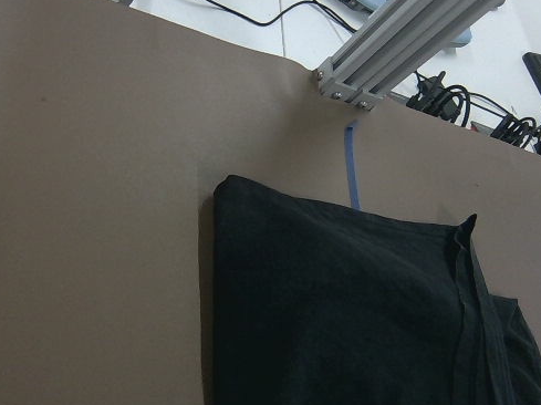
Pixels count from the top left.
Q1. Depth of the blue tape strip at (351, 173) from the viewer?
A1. about 0.492 metres

